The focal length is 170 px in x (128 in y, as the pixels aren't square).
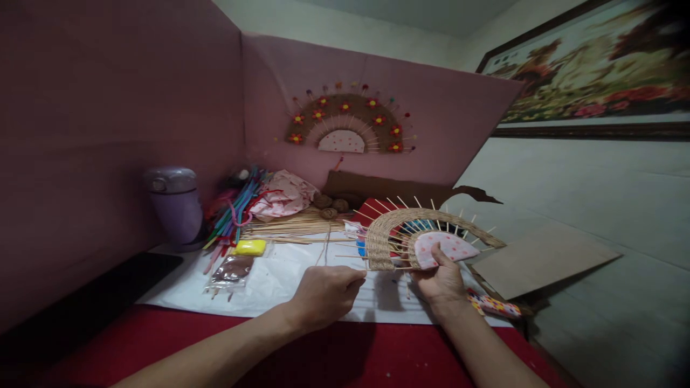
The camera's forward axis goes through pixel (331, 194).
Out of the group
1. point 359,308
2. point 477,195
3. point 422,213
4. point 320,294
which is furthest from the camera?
point 477,195

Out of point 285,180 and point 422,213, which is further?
point 285,180

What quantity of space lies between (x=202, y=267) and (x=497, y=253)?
5.650ft

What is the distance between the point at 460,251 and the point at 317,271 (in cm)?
29.6

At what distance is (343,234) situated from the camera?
0.50m

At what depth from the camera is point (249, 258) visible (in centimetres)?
35.4

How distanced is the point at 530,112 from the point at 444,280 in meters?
1.78

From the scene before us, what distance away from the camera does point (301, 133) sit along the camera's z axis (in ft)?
1.74

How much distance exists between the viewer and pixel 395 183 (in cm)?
62.8

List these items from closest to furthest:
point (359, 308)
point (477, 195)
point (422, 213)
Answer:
point (359, 308)
point (422, 213)
point (477, 195)

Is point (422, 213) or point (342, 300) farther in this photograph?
point (422, 213)

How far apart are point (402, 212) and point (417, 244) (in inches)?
4.38

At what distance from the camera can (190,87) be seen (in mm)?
421

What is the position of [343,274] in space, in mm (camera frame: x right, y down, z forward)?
(16, 141, 223)

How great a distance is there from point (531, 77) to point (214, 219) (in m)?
2.23

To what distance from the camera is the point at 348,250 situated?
0.43 meters

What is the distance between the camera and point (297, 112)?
0.49m

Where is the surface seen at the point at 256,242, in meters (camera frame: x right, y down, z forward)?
(-0.176, 0.148, 0.395)

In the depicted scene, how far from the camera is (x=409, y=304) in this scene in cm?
31.3

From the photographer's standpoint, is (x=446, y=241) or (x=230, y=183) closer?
(x=446, y=241)

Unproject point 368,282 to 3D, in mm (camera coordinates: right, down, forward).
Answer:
(77, 240, 346)

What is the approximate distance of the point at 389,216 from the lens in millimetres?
403

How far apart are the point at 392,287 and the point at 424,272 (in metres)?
0.08
